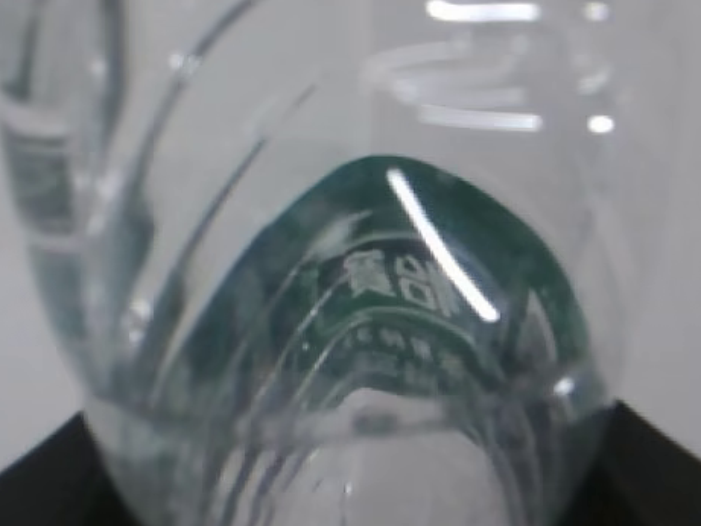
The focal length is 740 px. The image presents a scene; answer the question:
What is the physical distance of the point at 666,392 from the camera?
309mm

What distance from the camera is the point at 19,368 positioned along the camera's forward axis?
12.81 inches

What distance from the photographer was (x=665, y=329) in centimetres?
30.8

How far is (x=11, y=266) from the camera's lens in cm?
32.2

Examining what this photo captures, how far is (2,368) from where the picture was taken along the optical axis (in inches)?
12.74

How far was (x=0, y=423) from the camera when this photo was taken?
324 millimetres

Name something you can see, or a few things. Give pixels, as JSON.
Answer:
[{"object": "Nongfu Spring water bottle", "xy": [333, 316]}]

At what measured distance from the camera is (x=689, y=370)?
30.6cm
